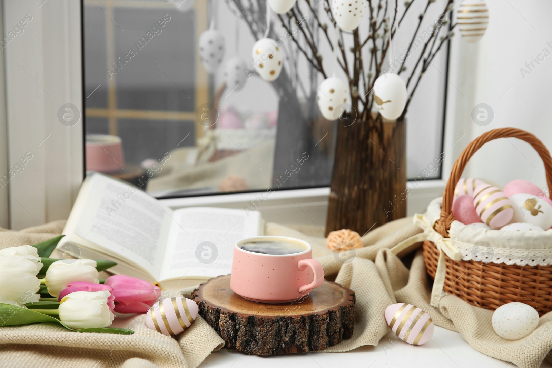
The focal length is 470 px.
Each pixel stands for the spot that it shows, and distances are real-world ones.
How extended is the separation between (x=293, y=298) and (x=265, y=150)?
0.63 metres

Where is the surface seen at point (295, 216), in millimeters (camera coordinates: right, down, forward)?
(50, 82, 1203)

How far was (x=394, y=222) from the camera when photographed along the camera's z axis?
3.35 feet

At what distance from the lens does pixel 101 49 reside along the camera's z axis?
1.05 m

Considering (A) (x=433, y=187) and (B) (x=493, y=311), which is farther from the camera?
(A) (x=433, y=187)

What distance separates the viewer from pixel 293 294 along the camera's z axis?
65cm

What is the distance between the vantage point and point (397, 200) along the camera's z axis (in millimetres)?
1064

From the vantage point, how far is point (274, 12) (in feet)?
3.81

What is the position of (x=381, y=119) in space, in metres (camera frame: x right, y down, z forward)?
(0.23, -0.14, 1.03)

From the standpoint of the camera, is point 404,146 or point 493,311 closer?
point 493,311

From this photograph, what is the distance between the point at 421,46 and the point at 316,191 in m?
0.49

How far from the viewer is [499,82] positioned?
3.77ft

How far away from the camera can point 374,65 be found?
1245 millimetres

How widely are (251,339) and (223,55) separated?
2.47 ft

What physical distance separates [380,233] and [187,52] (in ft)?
2.04

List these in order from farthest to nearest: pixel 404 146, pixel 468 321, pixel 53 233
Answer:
1. pixel 404 146
2. pixel 53 233
3. pixel 468 321

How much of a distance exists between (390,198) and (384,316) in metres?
0.40

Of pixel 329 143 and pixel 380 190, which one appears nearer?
pixel 380 190

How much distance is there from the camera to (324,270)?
2.68 ft

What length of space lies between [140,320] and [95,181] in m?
0.38

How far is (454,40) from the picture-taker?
129 cm

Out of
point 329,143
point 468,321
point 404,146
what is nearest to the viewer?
point 468,321

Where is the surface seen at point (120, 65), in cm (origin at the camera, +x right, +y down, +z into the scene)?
(-36, -27, 108)
